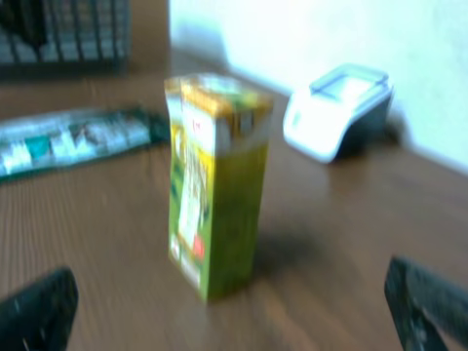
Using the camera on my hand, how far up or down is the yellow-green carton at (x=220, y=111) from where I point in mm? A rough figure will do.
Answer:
36 mm up
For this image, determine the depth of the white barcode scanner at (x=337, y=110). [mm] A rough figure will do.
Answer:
364 mm
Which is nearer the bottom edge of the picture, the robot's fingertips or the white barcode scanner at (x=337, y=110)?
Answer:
the robot's fingertips
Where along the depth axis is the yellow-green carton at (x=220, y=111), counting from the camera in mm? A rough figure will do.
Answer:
148 mm
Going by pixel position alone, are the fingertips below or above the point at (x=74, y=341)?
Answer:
above
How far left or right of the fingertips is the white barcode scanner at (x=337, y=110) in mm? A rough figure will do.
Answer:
130 mm to the right
